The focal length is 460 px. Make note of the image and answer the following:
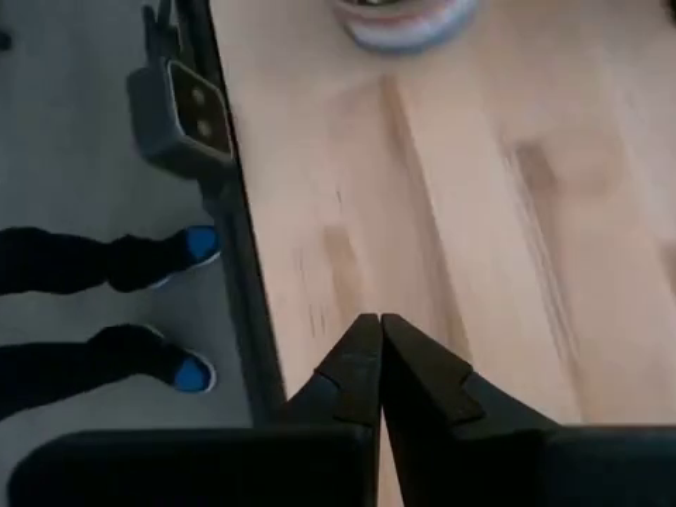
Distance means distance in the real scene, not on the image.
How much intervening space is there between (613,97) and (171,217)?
45.86 inches

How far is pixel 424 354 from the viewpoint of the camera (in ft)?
0.266

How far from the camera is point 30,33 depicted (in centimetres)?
146.2

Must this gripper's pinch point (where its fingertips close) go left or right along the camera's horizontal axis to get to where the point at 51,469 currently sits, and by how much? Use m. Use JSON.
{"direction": "left", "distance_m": 0.034}

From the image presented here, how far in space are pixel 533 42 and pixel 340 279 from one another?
147 mm

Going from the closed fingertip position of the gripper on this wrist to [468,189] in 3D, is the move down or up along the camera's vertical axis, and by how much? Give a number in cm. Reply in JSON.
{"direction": "up", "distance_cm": 5.0}

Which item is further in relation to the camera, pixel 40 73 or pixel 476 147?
pixel 40 73

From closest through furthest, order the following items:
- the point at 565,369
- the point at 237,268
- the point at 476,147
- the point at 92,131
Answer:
1. the point at 565,369
2. the point at 476,147
3. the point at 237,268
4. the point at 92,131

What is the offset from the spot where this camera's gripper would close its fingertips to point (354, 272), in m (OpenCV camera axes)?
(-0.003, -0.010, 0.119)

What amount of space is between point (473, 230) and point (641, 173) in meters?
0.074

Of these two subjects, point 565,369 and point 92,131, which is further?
point 92,131

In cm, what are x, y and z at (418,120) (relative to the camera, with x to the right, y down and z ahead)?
(4.0, -6.6, 22.8)

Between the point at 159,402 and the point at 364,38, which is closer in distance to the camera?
the point at 364,38

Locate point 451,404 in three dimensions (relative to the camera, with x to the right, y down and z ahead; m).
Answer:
(0.016, 0.021, 0.064)

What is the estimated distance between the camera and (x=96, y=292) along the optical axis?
128.9 cm

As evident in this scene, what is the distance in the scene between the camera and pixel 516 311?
205 millimetres

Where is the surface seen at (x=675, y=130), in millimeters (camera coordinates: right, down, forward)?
(146, -53, 196)

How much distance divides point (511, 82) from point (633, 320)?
12.1 cm

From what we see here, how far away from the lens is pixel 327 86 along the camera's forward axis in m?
0.244

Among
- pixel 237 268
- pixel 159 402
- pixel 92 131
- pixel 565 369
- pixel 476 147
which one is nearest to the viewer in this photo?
pixel 565 369

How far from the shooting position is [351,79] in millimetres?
241

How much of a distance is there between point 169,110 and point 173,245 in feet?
3.313

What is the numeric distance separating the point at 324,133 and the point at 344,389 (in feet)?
0.632

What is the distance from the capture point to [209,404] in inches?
45.39

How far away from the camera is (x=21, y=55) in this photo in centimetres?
146.0

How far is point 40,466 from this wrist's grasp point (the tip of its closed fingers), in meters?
0.081

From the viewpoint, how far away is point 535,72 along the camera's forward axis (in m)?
0.215
